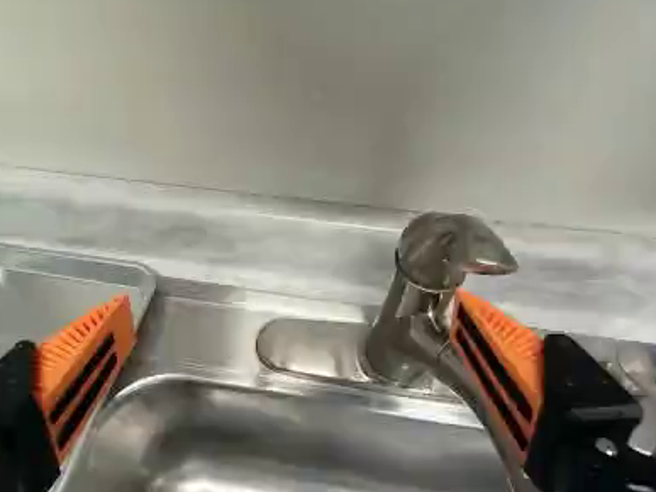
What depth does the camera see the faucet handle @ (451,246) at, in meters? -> 0.248
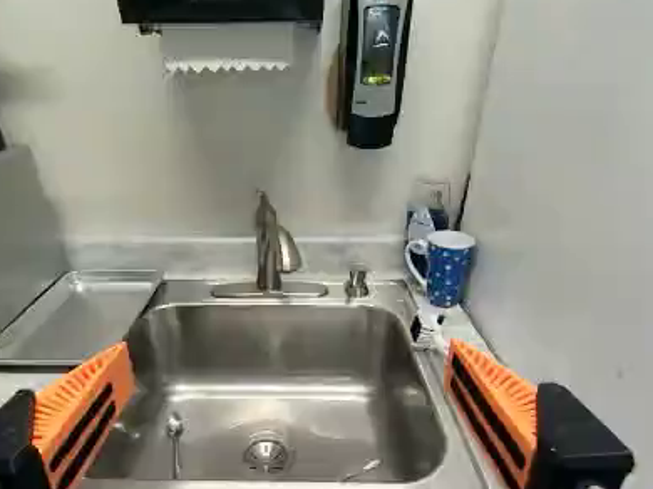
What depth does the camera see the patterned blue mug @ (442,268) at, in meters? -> 0.814
